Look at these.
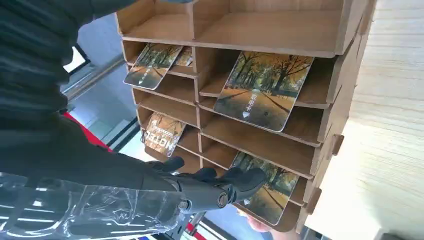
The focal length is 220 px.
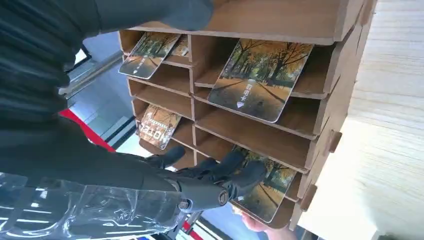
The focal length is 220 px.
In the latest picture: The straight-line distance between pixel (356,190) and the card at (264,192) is 21.7 cm.
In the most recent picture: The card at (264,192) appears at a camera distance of 16.3 cm.
